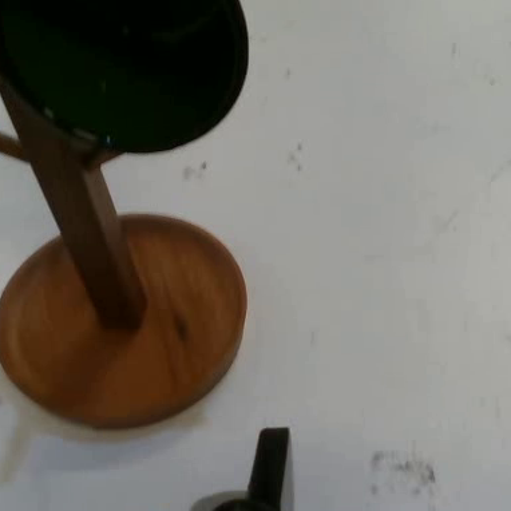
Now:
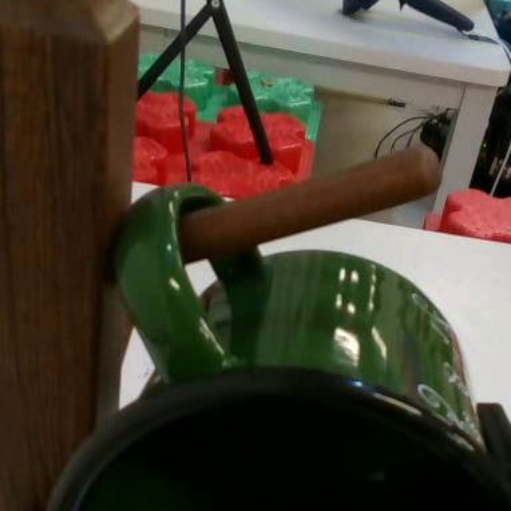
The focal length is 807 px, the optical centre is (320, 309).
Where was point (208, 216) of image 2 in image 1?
out of view
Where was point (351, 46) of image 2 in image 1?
out of view
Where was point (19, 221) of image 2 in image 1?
out of view
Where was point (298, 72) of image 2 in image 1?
out of view
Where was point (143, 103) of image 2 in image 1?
out of view
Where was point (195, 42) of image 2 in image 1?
out of view
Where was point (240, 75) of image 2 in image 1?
out of view
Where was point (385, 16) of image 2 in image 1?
out of view
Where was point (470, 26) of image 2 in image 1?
out of view
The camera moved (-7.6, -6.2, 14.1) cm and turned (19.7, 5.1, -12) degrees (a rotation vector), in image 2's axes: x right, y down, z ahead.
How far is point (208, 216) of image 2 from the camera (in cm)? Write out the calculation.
Same point in image 1: out of view, so can't triangulate
Depth by eye: about 14.3 cm
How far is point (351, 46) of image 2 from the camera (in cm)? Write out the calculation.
Same point in image 1: out of view, so can't triangulate
Depth by eye: about 125.8 cm
